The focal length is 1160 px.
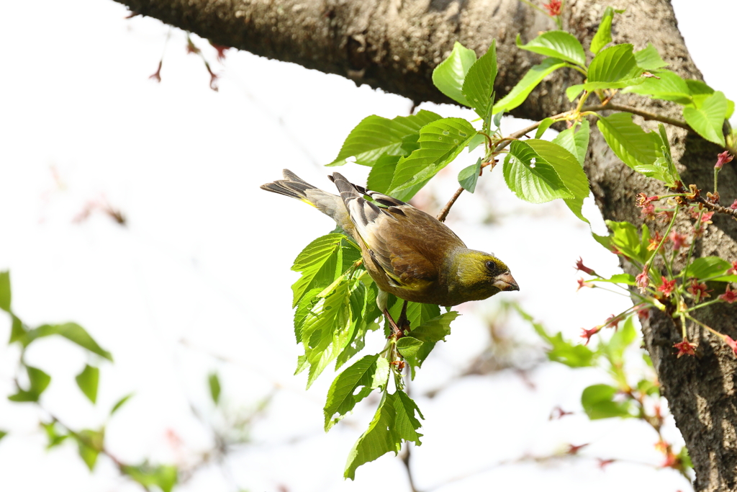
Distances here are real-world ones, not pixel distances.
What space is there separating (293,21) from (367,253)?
2.74 metres

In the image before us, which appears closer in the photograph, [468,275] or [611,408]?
[468,275]

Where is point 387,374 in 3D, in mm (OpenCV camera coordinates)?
(59, 397, 3578)

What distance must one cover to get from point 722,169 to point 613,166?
0.50m

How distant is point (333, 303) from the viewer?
3762mm

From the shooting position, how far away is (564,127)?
5660 mm

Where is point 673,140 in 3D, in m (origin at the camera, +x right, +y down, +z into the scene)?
(1.33, -0.46, 5.02)

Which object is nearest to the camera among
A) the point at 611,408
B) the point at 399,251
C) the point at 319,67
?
the point at 399,251

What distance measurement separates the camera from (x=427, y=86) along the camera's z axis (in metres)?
6.32

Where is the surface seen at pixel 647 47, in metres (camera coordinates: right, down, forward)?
(1.05, -0.75, 4.35)

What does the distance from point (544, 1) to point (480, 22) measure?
0.35 metres

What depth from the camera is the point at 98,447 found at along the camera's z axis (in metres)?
4.83

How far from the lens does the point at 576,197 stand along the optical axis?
3.67m

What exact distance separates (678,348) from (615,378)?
1.96 meters

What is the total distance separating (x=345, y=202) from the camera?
5.16 metres

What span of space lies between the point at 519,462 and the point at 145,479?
177 inches

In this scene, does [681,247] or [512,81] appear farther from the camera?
[512,81]

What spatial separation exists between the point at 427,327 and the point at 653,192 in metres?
1.64

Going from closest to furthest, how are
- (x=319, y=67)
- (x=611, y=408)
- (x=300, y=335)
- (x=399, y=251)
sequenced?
(x=300, y=335) < (x=399, y=251) < (x=611, y=408) < (x=319, y=67)

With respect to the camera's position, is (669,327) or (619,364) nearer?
(669,327)

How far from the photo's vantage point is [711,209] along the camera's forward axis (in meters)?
3.61

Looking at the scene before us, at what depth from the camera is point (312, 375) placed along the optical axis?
3.73 metres
